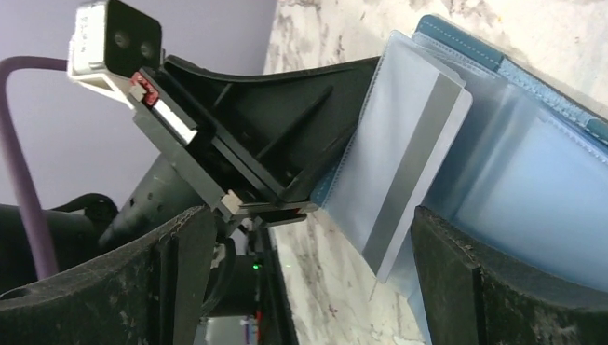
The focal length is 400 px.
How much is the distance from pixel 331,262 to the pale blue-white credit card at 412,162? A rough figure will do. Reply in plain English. The actual distance between pixel 331,262 and the pale blue-white credit card at 412,162 is close to 14 centimeters.
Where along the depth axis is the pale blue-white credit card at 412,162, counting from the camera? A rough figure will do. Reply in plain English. In camera coordinates, the pale blue-white credit card at 412,162 has a depth of 14 centimeters.
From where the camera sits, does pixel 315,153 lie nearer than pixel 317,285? yes
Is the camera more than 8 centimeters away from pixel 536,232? yes
